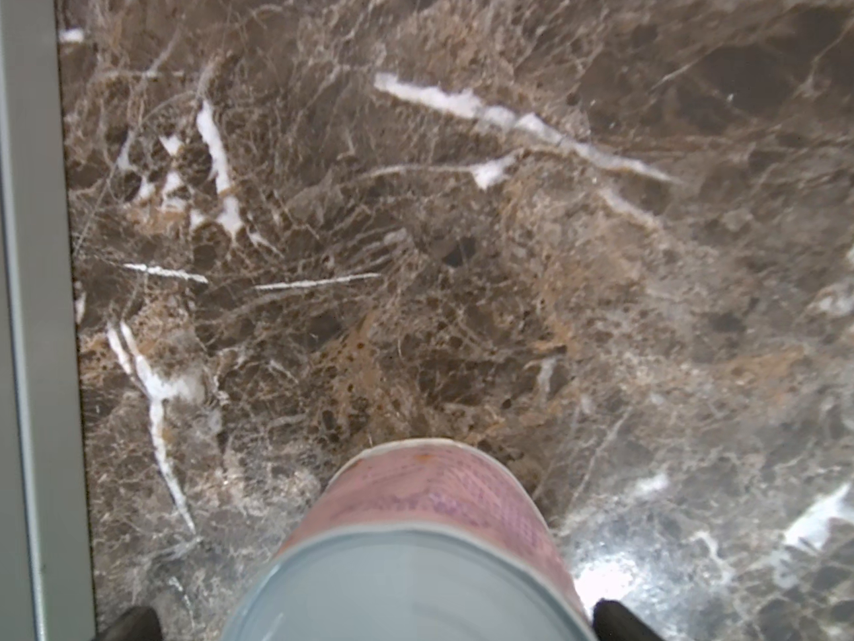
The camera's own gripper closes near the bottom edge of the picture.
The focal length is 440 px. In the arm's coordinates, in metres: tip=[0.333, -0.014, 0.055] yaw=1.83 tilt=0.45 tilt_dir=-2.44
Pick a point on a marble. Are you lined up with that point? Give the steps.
Marble: at (654, 266)
Where the gripper would land: (369, 628)
Offset right in the picture ≈ 0.069 m
Offset up in the picture ≈ 0.075 m
Picture right, in the arm's axes = (cos(yaw), sin(yaw)) = (cos(1.83), sin(1.83)) = (-0.256, 0.967)
Picture up, in the arm's axes = (-sin(yaw), cos(yaw)) = (-0.967, -0.256)
Move = offset right × picture right + offset up × picture up = 0.069 × (-0.256, 0.967) + 0.075 × (-0.967, -0.256) = (-0.090, 0.048) m
Goal = tip + move = (0.333, -0.014) + (-0.090, 0.048) = (0.243, 0.034) m
Distance to move = √((-0.090)² + 0.048²) = 0.102 m
Lined up (within 0.02 m)? 0.102 ≥ 0.02, so no
